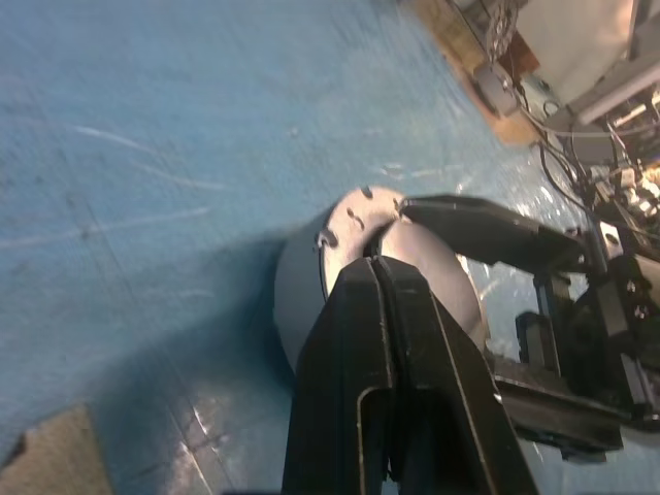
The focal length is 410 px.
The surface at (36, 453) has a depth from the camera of 8.9 cm.
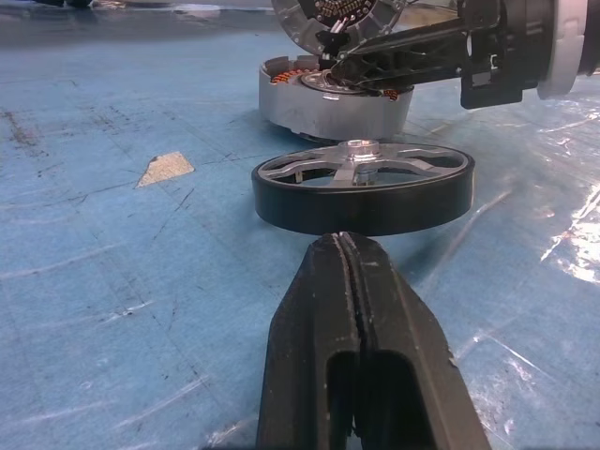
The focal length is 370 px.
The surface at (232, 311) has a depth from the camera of 11.4 cm.
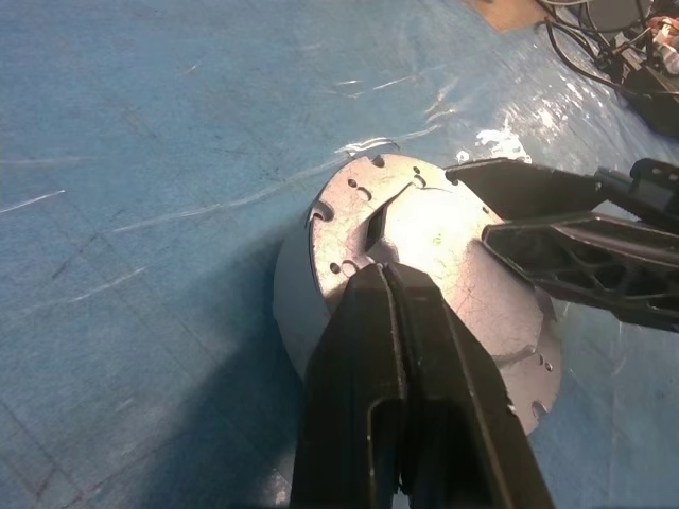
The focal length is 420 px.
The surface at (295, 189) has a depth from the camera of 16.8 cm.
